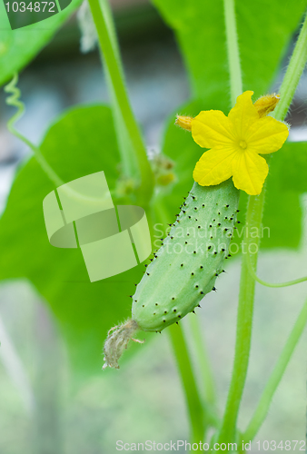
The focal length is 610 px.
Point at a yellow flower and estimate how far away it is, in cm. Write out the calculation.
Location: (236, 145)
Endpoints: (201, 185), (262, 116)
Size in pixels = √((262 − 201)² + (185 − 116)²) = 92 px
Actual size ≈ 3.6 cm
Depth = focal length × actual size ÷ size in pixels = 610 × 3.6 ÷ 92 = 23.9 cm
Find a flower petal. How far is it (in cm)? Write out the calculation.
Location: (243, 114)
Endpoints: (239, 139), (249, 90)
Size in pixels = √((249 − 239)² + (139 − 90)²) = 50 px
Actual size ≈ 1.9 cm
Depth = focal length × actual size ÷ size in pixels = 610 × 1.9 ÷ 50 = 23.2 cm
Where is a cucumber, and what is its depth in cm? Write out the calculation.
Location: (182, 265)
Endpoints: (114, 365), (232, 183)
Size in pixels = √((232 − 114)² + (365 − 183)²) = 217 px
Actual size ≈ 8.1 cm
Depth = focal length × actual size ÷ size in pixels = 610 × 8.1 ÷ 217 = 22.8 cm
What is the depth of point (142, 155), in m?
0.35
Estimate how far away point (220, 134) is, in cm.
23.7
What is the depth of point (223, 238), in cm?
23.4
